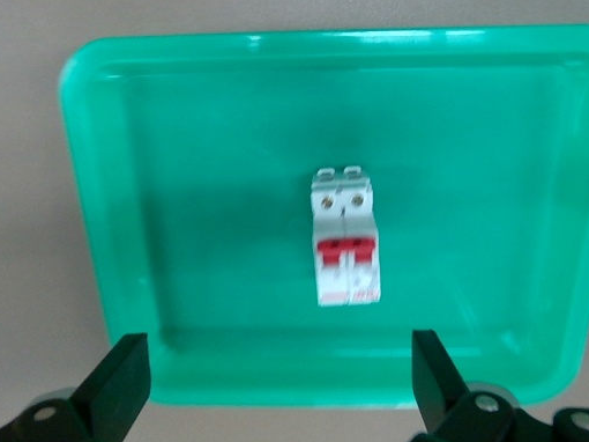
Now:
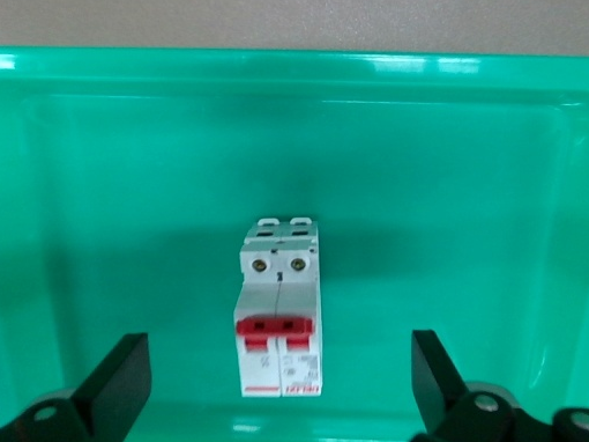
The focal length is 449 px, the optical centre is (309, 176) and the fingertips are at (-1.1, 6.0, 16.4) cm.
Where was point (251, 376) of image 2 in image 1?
[326, 286]
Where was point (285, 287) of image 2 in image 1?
[348, 218]
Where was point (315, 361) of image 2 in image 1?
[376, 272]
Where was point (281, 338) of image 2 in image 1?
[350, 253]
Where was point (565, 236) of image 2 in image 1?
[567, 175]
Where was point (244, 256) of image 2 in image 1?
[314, 196]
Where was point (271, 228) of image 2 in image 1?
[330, 176]
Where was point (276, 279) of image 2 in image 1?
[340, 213]
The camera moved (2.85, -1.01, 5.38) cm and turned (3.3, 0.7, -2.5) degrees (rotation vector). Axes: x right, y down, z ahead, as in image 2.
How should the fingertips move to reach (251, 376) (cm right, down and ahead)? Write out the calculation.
Match in image 1: (326, 286)
Lens distortion: small
Without the rotation = (326, 286) rotated by (-3.3, -0.7, 2.5) degrees = (315, 314)
Shift in x = 315 - 251 = 64 px
Pixels from centre = 315 - 309 = 6 px
Depth = (focal length × move right - pixels from centre × move ahead) / shift = (449 × 2.85 - 6 × 5.38) / 64 = (1279.65 - 32.28) / 64 = 1247.37 / 64 = 19.5 cm
Right of the camera = (x - centre x) × depth / focal length = (251 - 309) × 19.5 / 449 = -2.5 cm
Down from the camera = (y - centre y) × depth / focal length = (376 - 176) × 19.5 / 449 = 8.7 cm
Offset = (right, down, depth) - fingertips = (-2.5, 8.7, 19.5) - (-1.1, 6.0, 16.4) = (-1.4, 2.7, 3.1) cm
Between the fingers? no
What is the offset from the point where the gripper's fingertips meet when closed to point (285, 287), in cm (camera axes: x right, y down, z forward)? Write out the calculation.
Match in image 1: (348, 218)
Lens distortion: small
Without the rotation = (348, 218) rotated by (-3.3, -0.7, 2.5) degrees = (340, 246)
Shift in x = 340 - 285 = 55 px
Pixels from centre = 340 - 309 = 31 px
Depth = (focal length × move right - pixels from centre × move ahead) / shift = (449 × 2.85 - 31 × 5.38) / 55 = (1279.65 - 166.78) / 55 = 1112.87 / 55 = 20.2 cm
Right of the camera = (x - centre x) × depth / focal length = (285 - 309) × 20.2 / 449 = -1.1 cm
Down from the camera = (y - centre y) × depth / focal length = (287 - 176) × 20.2 / 449 = 5.0 cm
Offset = (right, down, depth) - fingertips = (-1.1, 5.0, 20.2) - (-1.1, 6.0, 16.4) = (0.0, -1.0, 3.8) cm
Between the fingers? no
